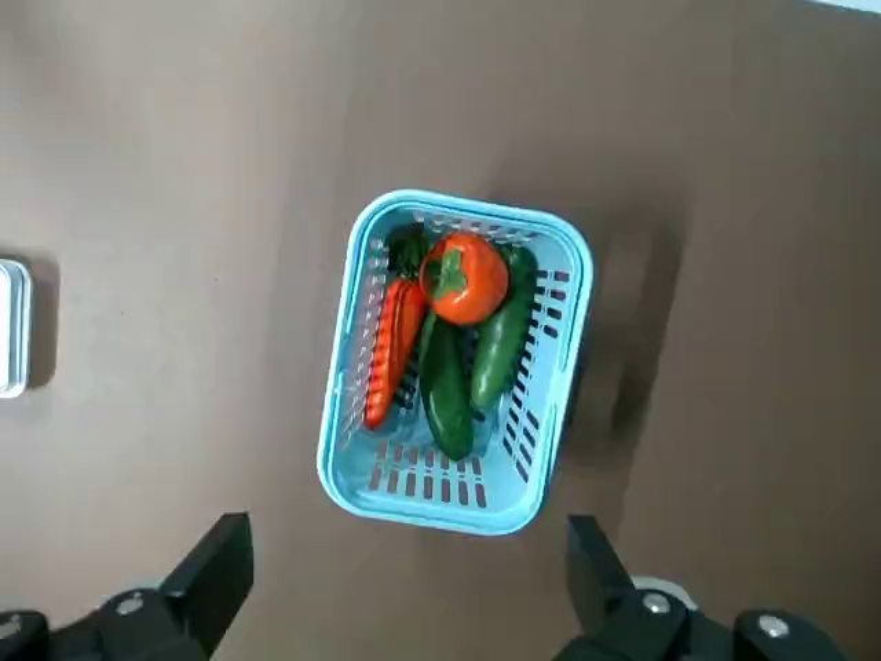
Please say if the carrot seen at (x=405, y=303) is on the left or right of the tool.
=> left
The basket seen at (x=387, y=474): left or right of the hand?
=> left
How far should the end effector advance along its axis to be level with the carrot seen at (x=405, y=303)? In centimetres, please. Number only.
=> 39.2
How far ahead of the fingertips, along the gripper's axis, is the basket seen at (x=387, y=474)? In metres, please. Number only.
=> 0.343
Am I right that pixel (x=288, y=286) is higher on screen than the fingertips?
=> yes
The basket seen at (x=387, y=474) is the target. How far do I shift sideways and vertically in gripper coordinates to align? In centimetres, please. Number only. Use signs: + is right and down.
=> [-4.5, 12.2]
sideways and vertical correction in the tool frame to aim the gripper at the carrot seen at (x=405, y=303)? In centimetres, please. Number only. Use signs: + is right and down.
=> [-3.0, -3.9]
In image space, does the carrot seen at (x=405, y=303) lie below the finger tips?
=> no
